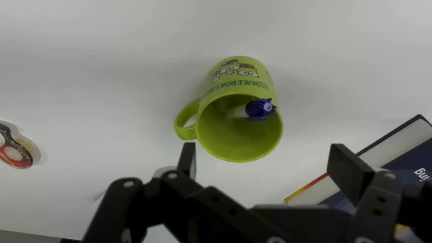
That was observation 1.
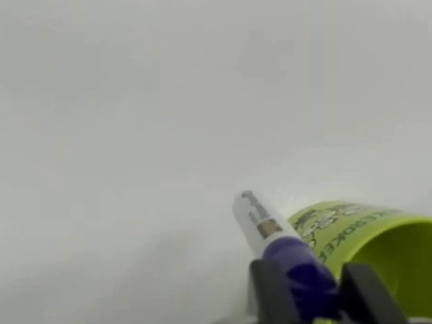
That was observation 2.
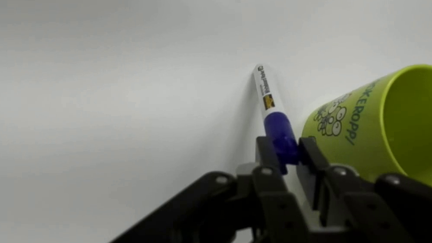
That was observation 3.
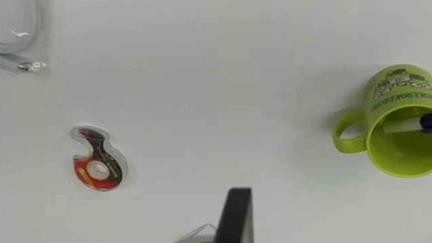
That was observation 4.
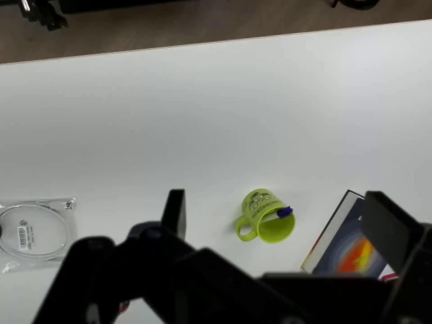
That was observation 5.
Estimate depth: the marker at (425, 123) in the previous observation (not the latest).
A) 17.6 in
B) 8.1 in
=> A)
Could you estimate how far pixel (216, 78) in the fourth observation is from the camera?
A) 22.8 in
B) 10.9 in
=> A)
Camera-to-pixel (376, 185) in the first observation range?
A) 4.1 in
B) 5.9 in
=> A)
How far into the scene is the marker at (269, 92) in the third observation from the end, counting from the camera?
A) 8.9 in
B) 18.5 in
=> A)
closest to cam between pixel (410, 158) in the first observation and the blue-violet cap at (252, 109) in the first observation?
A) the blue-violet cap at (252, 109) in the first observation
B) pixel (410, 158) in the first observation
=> A)
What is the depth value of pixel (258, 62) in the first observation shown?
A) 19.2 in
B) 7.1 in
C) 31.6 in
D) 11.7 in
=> D)
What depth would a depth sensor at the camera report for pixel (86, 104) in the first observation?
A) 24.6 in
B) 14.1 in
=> B)
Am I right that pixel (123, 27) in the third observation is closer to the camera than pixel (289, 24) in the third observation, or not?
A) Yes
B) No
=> A)
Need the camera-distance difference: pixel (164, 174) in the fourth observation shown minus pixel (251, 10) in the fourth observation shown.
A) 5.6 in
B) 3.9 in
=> A)
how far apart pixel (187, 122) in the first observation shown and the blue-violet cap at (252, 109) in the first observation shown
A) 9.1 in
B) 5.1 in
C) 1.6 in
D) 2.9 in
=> B)
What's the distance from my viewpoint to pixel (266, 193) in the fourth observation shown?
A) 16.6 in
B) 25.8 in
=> B)
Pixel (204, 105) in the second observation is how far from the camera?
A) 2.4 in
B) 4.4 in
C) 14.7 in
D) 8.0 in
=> C)
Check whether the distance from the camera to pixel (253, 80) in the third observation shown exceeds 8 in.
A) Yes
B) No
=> A)
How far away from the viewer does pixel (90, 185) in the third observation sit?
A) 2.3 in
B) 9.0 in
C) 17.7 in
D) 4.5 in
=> B)
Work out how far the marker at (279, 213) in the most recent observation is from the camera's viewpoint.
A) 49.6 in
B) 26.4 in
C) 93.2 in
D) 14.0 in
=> B)
